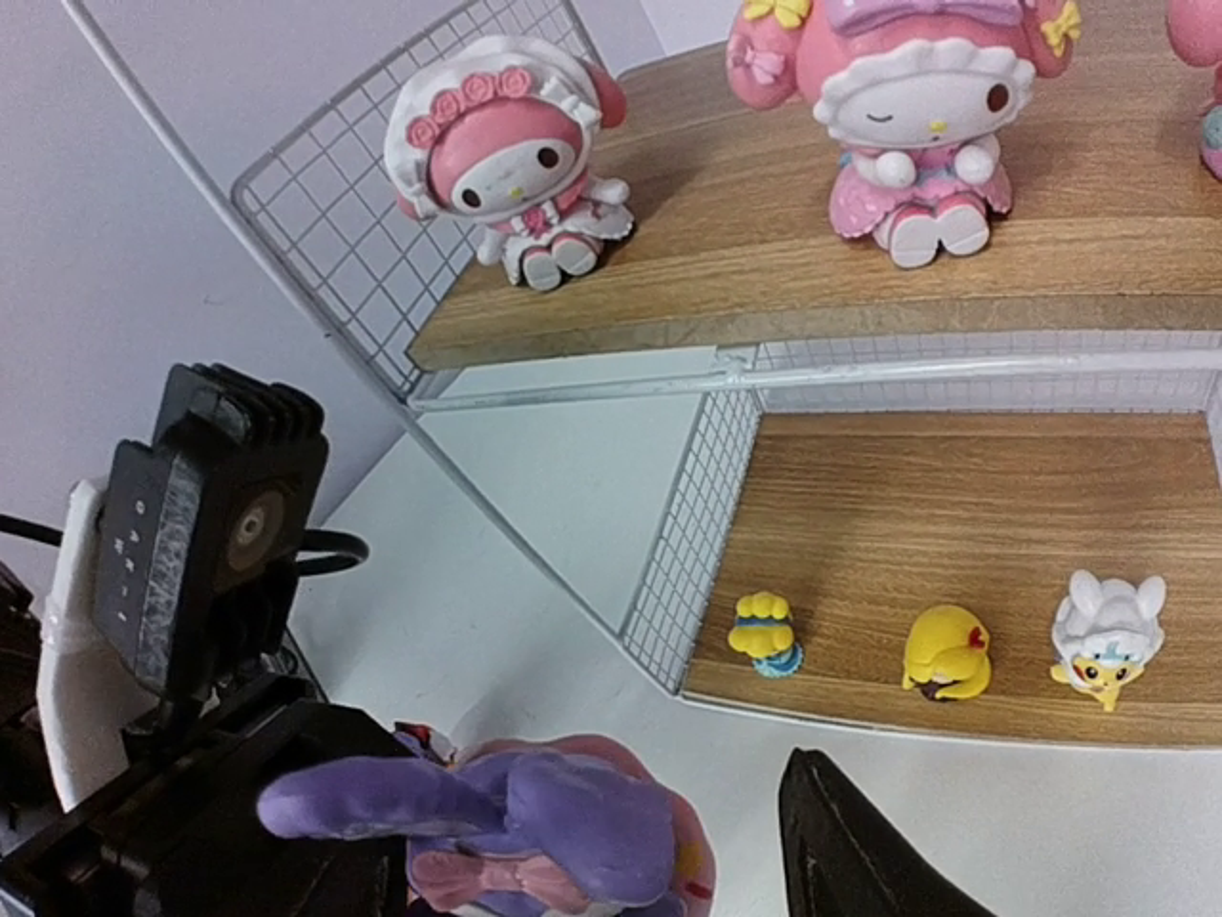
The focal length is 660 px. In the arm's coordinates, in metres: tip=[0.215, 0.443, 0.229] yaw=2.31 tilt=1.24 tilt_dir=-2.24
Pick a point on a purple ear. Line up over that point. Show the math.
Purple ear: pixel (354, 797)
Spot straight below the gripper: (823, 879)
Offset right in the picture ≈ -0.015 m
Offset up in the picture ≈ -0.007 m, after correcting for the viewing angle (in raw pixels, the point is above the landing spot)
Picture right, in the arm's axes = (cos(yaw), sin(yaw)) = (cos(2.31), sin(2.31)) = (-0.674, 0.739)
Picture up, in the arm's axes = (-sin(yaw), cos(yaw)) = (-0.739, -0.674)
Move = offset right × picture right + offset up × picture up = -0.015 × (-0.674, 0.739) + (-0.007) × (-0.739, -0.674) = (0.015, -0.006) m
Goal = tip + move = (0.215, 0.443) + (0.015, -0.006) = (0.230, 0.437) m
Length of the move = √(0.015² + (-0.006)²) = 0.016 m
Already lined up (within 0.02 m)? 0.016 < 0.02, so yes
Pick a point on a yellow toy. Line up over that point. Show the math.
Yellow toy: pixel (948, 667)
Spot straight below the gripper: (823, 879)
Offset right in the picture ≈ 0.073 m
Offset up in the picture ≈ 0.067 m
Picture right, in the arm's axes = (cos(yaw), sin(yaw)) = (cos(2.31), sin(2.31)) = (-0.674, 0.739)
Picture up, in the arm's axes = (-sin(yaw), cos(yaw)) = (-0.739, -0.674)
Move = offset right × picture right + offset up × picture up = 0.073 × (-0.674, 0.739) + 0.067 × (-0.739, -0.674) = (-0.099, 0.009) m
Goal = tip + move = (0.215, 0.443) + (-0.099, 0.009) = (0.116, 0.452) m
Length of the move = √((-0.099)² + 0.009²) = 0.099 m
Already lined up (within 0.02 m)? 0.099 ≥ 0.02, so no
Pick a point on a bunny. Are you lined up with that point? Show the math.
Bunny: pixel (1104, 629)
Spot straight below the gripper: (823, 879)
Offset right in the picture ≈ 0.137 m
Offset up in the picture ≈ 0.055 m
Picture right, in the arm's axes = (cos(yaw), sin(yaw)) = (cos(2.31), sin(2.31)) = (-0.674, 0.739)
Picture up, in the arm's axes = (-sin(yaw), cos(yaw)) = (-0.739, -0.674)
Move = offset right × picture right + offset up × picture up = 0.137 × (-0.674, 0.739) + 0.055 × (-0.739, -0.674) = (-0.133, 0.064) m
Goal = tip + move = (0.215, 0.443) + (-0.133, 0.064) = (0.082, 0.507) m
Length of the move = √((-0.133)² + 0.064²) = 0.148 m
Lined up (within 0.02 m)? 0.148 ≥ 0.02, so no
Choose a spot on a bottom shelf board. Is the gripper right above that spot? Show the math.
Bottom shelf board: pixel (875, 516)
Spot straight below the gripper: (823, 879)
Offset right in the picture ≈ 0.066 m
Offset up in the picture ≈ 0.181 m
Picture right, in the arm's axes = (cos(yaw), sin(yaw)) = (cos(2.31), sin(2.31)) = (-0.674, 0.739)
Picture up, in the arm's axes = (-sin(yaw), cos(yaw)) = (-0.739, -0.674)
Move = offset right × picture right + offset up × picture up = 0.066 × (-0.674, 0.739) + 0.181 × (-0.739, -0.674) = (-0.178, -0.073) m
Goal = tip + move = (0.215, 0.443) + (-0.178, -0.073) = (0.037, 0.370) m
Length of the move = √((-0.178)² + (-0.073)²) = 0.192 m
Lined up (within 0.02 m)? 0.192 ≥ 0.02, so no
